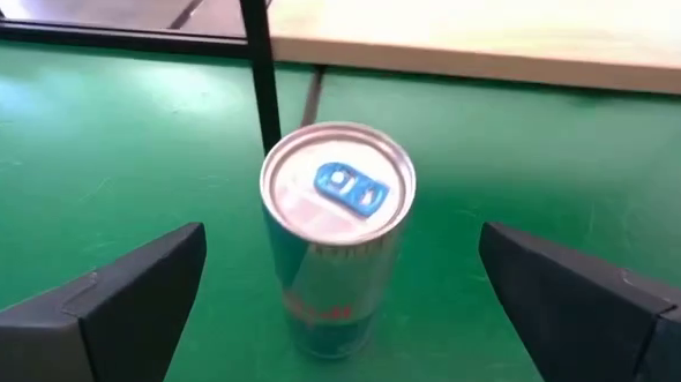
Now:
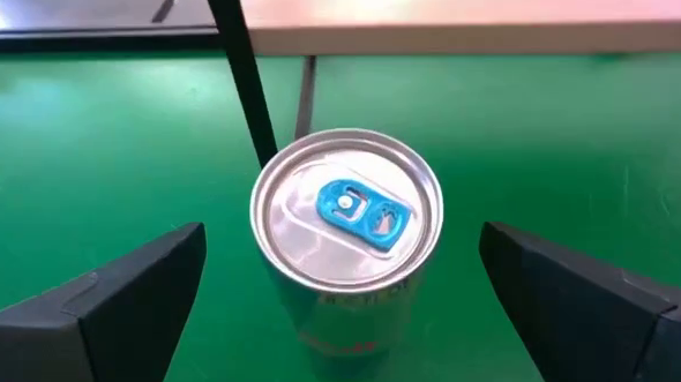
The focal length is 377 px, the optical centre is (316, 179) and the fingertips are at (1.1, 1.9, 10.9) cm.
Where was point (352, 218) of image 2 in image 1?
[342, 190]
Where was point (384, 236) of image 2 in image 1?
[367, 205]
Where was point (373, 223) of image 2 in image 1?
[358, 195]
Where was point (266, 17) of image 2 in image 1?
[286, 30]
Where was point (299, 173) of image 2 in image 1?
[301, 155]
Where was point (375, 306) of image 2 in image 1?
[354, 261]
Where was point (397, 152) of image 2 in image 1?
[382, 144]
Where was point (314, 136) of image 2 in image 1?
[315, 127]
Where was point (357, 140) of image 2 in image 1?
[350, 132]
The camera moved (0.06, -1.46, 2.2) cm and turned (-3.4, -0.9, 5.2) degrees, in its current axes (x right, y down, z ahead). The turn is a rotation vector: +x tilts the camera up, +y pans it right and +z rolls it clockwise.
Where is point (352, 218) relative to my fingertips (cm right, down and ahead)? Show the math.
Same point in image 1: (342, 190)
Lens distortion: small
Without the rotation = (342, 190) rotated by (3.4, 0.9, -5.2) degrees = (348, 165)
Shift in y = 165 − 218 = -53 px
Pixels from centre = 165 − 179 = -14 px
Depth = (focal length × move down − pixels from centre × move ahead) ÷ shift = (377 × (-1.46) − (-14) × 2.2) ÷ (-53) = (-550.42 − (-30.8)) ÷ (-53) = -519.62 ÷ (-53) = 9.8 cm
Right of the camera = (x − centre x) × depth ÷ focal length = (352 − 316) × 9.8 ÷ 377 = 0.9 cm
Down from the camera = (y − centre y) × depth ÷ focal length = (218 − 179) × 9.8 ÷ 377 = 1.0 cm
Offset = (right, down, depth) − fingertips = (0.9, 1.0, 9.8) − (1.1, 1.9, 10.9) = (-0.2, -0.9, -1.1) cm
Between the fingers? maybe
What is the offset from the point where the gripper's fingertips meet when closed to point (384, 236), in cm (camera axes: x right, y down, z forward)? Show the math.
Same point in image 1: (367, 205)
Lens distortion: small
Without the rotation = (367, 205) rotated by (3.4, 0.9, -5.2) degrees = (374, 178)
Shift in y = 178 − 236 = -58 px
Pixels from centre = 178 − 179 = -1 px
Depth = (focal length × move down − pixels from centre × move ahead) ÷ shift = (377 × (-1.46) − (-1) × 2.2) ÷ (-58) = (-550.42 − (-2.2)) ÷ (-58) = -548.22 ÷ (-58) = 9.5 cm
Right of the camera = (x − centre x) × depth ÷ focal length = (384 − 316) × 9.5 ÷ 377 = 1.7 cm
Down from the camera = (y − centre y) × depth ÷ focal length = (236 − 179) × 9.5 ÷ 377 = 1.4 cm
Offset = (right, down, depth) − fingertips = (1.7, 1.4, 9.5) − (1.1, 1.9, 10.9) = (0.6, -0.5, -1.4) cm
Between the fingers? yes
